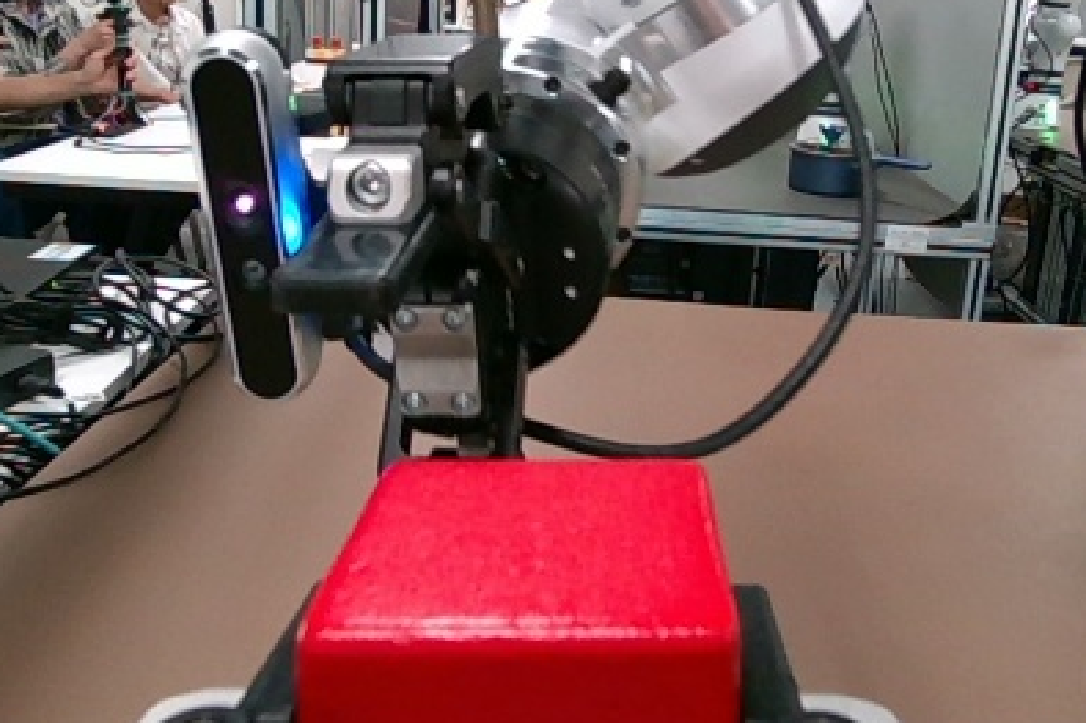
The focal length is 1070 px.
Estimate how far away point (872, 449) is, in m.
1.034
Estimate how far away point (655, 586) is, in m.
0.128
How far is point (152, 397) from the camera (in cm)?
104.5
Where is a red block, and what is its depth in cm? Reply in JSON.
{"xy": [521, 666], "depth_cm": 11.8}
